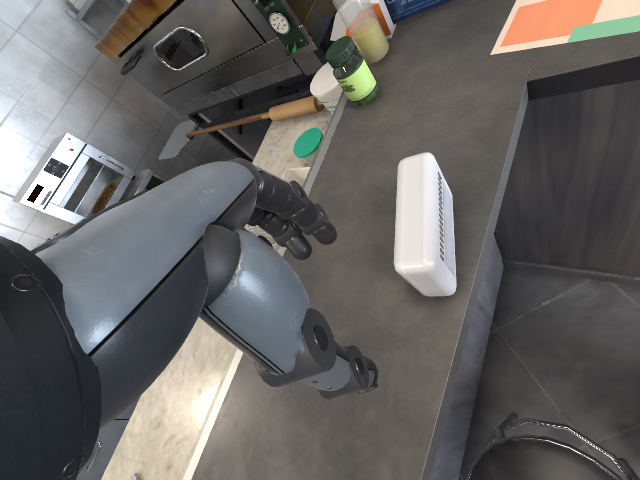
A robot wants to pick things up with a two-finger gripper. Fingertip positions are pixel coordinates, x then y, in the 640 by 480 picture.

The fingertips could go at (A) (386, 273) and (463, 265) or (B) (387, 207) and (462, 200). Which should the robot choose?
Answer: B

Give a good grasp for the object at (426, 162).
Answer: [[389, 227], [458, 210]]

